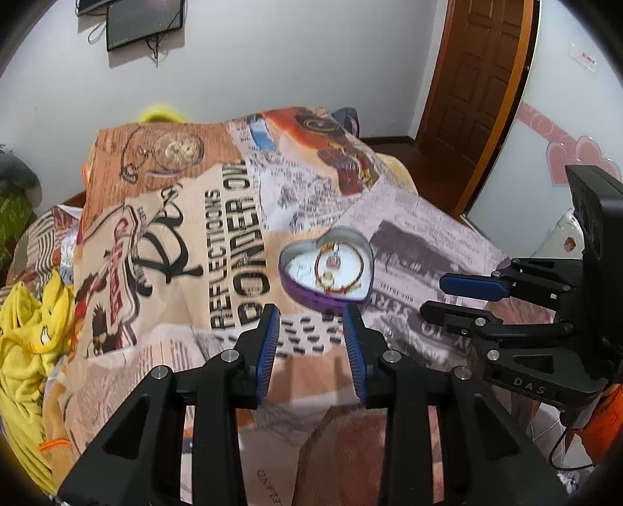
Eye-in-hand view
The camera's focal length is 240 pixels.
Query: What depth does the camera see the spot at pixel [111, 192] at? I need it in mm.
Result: 366
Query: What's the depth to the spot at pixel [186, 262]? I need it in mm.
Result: 249
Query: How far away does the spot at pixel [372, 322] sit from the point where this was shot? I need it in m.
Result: 0.227
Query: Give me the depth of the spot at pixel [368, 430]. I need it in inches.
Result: 5.9
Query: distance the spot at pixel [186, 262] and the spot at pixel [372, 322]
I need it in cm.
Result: 21.4
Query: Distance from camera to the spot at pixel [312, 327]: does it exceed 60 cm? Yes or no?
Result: No
